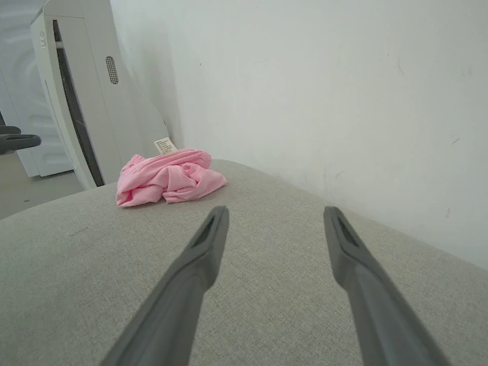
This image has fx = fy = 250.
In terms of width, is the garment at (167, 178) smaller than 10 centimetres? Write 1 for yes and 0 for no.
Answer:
1
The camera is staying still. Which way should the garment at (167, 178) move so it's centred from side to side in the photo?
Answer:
right
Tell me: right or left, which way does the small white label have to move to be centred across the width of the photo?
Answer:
right
